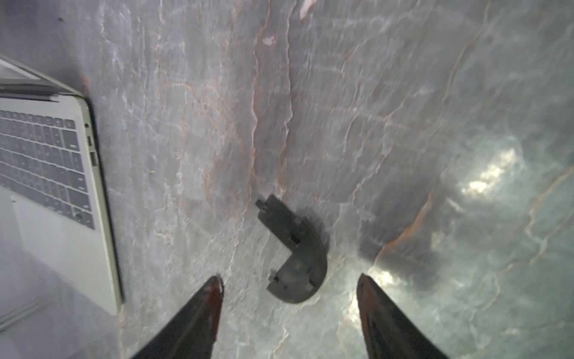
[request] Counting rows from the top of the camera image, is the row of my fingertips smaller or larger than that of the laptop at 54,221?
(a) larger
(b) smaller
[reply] (a)
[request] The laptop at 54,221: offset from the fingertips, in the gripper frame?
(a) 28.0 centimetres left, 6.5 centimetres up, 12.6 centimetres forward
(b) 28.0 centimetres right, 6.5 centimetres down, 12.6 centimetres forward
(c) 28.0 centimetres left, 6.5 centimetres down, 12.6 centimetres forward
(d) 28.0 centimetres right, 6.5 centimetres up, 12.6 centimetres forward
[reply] (c)
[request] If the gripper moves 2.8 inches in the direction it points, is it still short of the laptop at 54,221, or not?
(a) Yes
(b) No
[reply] (a)
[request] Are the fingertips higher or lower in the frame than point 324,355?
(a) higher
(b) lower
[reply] (a)
